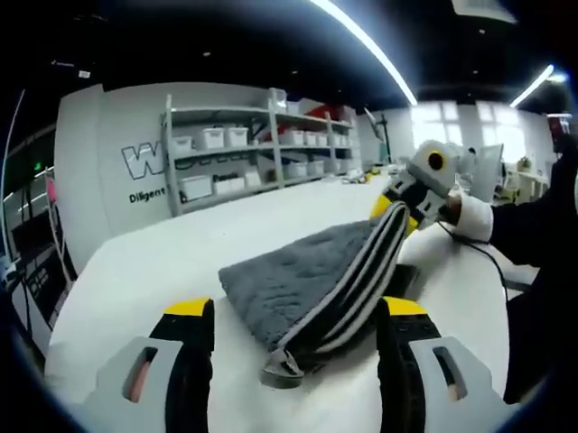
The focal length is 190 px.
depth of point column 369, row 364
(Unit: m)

0.11 m

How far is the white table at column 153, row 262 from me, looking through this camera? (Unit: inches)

14 in

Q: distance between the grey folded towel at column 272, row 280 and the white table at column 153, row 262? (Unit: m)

0.35 m

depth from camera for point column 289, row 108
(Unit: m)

2.93 m

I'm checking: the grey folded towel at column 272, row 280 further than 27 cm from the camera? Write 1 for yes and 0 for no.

0

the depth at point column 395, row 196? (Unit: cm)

22 cm

